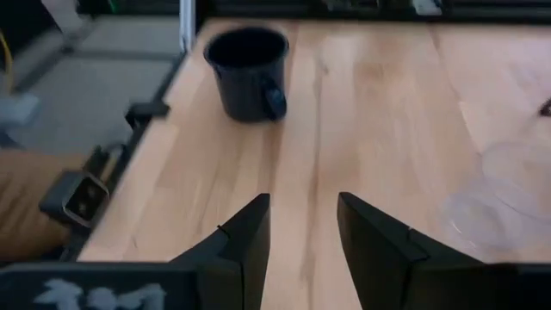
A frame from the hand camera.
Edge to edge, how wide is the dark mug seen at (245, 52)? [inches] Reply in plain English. The breadth of the dark mug seen at (245, 52) is about 3.1 in.
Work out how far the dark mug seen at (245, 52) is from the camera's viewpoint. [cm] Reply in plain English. The dark mug seen at (245, 52) appears at a camera distance of 36.6 cm.
